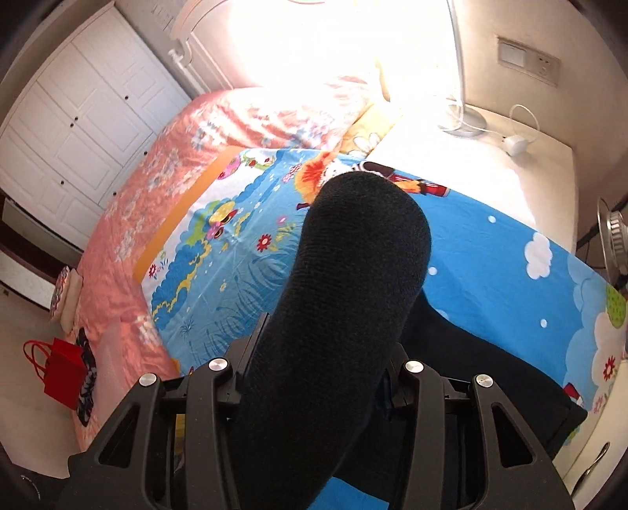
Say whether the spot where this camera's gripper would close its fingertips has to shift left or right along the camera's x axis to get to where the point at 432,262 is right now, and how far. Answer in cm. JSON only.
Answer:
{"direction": "right", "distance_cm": 17.6}

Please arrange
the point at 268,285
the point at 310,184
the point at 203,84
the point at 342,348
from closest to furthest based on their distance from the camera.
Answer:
the point at 342,348 < the point at 268,285 < the point at 310,184 < the point at 203,84

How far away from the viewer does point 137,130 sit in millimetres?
1406

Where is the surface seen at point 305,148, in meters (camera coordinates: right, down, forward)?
(-0.025, -0.294, 0.593)

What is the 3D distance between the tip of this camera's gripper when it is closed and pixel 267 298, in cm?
31.1

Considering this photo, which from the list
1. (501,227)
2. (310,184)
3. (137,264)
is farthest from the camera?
(137,264)

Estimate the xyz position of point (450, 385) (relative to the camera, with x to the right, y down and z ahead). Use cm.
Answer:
(4.9, 4.6, 7.0)

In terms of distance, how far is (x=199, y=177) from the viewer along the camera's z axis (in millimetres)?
755

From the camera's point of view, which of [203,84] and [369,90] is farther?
[203,84]

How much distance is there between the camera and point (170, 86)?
1.391 metres

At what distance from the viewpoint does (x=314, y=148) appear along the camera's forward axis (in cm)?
57.2

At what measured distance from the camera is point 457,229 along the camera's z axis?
1.123 feet

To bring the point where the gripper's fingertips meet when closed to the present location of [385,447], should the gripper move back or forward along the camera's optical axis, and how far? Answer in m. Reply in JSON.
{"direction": "forward", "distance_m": 0.083}

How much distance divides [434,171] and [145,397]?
1.791 ft

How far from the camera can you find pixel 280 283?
1.404ft

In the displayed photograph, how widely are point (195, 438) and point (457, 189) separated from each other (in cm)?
51.2

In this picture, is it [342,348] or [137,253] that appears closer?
[342,348]

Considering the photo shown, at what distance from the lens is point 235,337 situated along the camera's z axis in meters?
0.417

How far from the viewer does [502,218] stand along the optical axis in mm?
315

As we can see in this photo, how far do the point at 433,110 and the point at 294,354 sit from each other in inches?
28.46

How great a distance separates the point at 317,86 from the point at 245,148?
321mm

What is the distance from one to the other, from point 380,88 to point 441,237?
57.6 cm

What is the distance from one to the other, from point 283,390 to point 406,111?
742 mm

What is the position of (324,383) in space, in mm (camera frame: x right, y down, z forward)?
(3, 35, 63)

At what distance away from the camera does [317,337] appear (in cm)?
6.7

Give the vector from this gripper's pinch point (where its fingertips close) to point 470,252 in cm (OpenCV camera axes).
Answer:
(23.7, -4.8, 19.1)

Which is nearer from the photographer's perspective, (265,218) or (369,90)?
(265,218)
